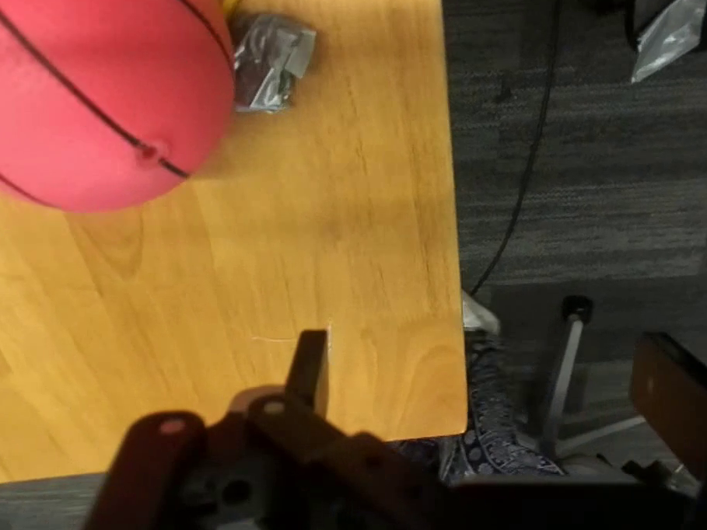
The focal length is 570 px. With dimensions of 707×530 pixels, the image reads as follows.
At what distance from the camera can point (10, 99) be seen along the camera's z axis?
0.623 feet

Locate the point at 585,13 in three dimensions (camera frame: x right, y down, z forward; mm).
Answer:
(453, -492, 1105)

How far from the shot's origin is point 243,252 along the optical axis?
0.338m

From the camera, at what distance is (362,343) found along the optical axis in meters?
0.369

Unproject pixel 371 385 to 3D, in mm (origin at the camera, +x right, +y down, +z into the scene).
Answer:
(12, 82, 386)

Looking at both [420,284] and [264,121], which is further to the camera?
[420,284]

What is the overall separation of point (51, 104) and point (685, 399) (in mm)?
205

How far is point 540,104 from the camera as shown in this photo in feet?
3.931

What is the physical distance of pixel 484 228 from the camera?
1350 mm

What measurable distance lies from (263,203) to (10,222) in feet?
0.468

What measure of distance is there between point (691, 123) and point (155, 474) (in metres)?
1.386

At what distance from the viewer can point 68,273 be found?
346mm

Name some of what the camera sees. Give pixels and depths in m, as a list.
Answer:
- crumpled wrapper (271, 63): 0.270 m

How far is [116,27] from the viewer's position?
7.48 inches

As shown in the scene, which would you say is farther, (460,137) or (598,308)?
(598,308)

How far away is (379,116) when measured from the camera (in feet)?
0.982

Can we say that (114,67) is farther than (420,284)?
No

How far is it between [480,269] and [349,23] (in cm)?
118.0
